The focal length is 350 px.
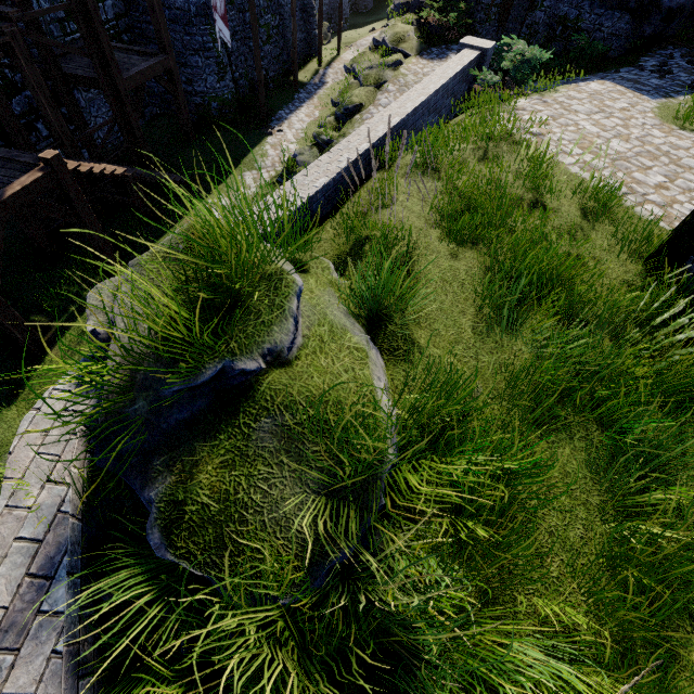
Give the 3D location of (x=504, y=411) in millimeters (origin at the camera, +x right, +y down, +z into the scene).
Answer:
(1435, 587, 3156)

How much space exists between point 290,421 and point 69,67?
1568cm

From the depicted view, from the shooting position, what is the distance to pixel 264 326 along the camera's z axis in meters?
2.50

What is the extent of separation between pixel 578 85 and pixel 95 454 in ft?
43.2

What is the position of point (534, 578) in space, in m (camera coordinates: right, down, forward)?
(1.29, 1.60, 2.40)

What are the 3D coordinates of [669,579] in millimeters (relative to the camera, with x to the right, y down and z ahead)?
(2161, 1558, 2324)

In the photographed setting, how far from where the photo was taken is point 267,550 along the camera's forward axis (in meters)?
2.07

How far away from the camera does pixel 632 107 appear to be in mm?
8500

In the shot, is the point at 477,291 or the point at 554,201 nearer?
the point at 477,291

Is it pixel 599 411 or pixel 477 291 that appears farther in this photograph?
pixel 477 291

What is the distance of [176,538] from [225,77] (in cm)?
1910

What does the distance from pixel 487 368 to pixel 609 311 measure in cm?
189

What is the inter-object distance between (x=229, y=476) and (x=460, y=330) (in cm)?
267

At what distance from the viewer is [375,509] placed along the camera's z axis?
229cm

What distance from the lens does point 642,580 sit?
7.83 ft

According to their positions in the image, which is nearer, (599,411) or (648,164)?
(599,411)

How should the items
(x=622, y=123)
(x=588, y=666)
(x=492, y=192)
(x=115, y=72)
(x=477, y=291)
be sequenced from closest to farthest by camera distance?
(x=588, y=666), (x=477, y=291), (x=492, y=192), (x=622, y=123), (x=115, y=72)

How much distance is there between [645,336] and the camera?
3855 mm

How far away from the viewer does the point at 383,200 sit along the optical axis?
522cm

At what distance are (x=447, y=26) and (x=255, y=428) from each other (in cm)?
2199

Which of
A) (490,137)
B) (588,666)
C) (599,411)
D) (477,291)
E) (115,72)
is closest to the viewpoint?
(588,666)

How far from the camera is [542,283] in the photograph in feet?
14.0

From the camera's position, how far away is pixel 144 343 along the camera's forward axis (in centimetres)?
240
